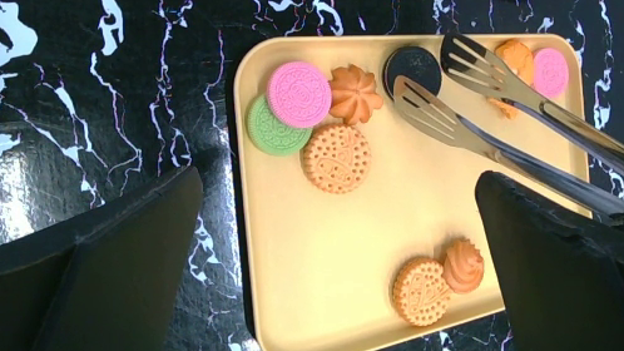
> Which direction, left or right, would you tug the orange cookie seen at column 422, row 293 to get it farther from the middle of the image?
right
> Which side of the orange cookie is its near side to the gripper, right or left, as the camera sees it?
left
